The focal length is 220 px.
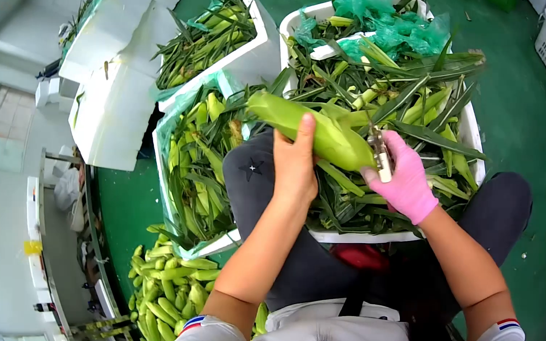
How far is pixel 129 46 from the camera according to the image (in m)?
0.865

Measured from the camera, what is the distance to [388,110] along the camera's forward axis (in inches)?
16.51

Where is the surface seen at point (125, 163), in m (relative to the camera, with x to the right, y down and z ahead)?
(-0.910, -0.038, 1.152)

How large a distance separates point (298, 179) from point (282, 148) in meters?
0.055

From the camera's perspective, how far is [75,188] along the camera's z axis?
1793mm

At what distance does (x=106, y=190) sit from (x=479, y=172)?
8.313ft

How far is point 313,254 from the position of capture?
1.403 ft

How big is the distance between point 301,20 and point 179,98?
1.784 feet

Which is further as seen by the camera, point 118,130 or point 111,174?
point 111,174

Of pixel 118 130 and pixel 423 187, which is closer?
pixel 423 187

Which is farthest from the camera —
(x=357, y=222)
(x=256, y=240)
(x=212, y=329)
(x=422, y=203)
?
(x=357, y=222)

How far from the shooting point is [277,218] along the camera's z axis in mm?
309

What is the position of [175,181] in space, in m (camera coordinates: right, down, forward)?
(-0.321, 0.038, 0.681)

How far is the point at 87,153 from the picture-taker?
92.3cm

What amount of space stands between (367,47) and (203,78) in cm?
58.9

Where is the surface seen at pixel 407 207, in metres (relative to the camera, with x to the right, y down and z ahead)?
(0.188, 0.053, 0.267)

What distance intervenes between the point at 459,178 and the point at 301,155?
1.390 ft

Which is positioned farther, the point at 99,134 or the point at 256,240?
the point at 99,134

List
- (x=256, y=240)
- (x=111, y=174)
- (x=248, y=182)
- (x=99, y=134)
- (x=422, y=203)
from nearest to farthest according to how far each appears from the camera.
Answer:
(x=422, y=203), (x=256, y=240), (x=248, y=182), (x=99, y=134), (x=111, y=174)

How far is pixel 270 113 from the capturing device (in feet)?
0.997

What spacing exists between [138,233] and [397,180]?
1775mm

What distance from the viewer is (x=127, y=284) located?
1.492 meters

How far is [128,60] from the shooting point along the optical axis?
901 millimetres
